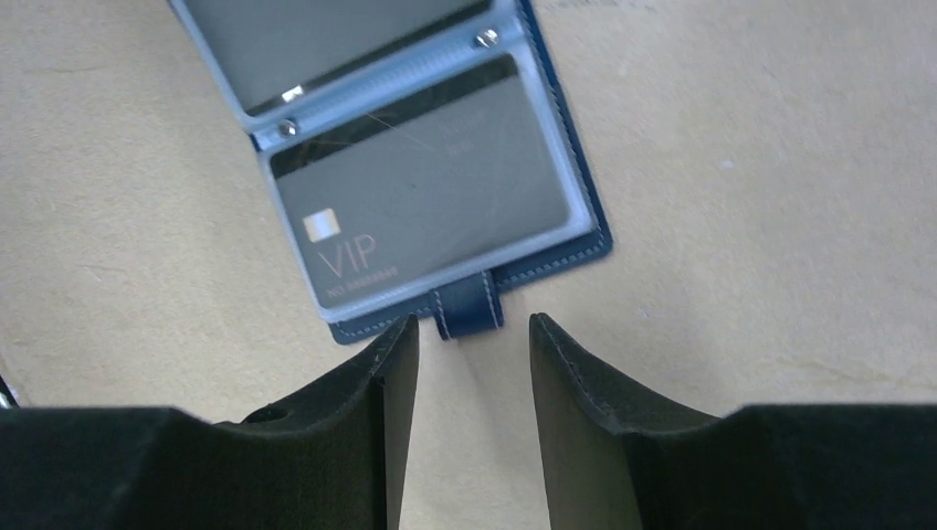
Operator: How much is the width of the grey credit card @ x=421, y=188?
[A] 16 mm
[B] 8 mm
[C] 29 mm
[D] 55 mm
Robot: D
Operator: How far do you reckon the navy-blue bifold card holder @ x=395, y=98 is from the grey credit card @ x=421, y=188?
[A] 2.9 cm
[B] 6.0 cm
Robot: A
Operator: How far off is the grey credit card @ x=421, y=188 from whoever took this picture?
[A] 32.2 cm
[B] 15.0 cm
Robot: B
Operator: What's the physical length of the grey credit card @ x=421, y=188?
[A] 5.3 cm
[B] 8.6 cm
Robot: B
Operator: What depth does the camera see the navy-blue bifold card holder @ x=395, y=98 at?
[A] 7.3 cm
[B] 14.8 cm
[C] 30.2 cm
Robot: B
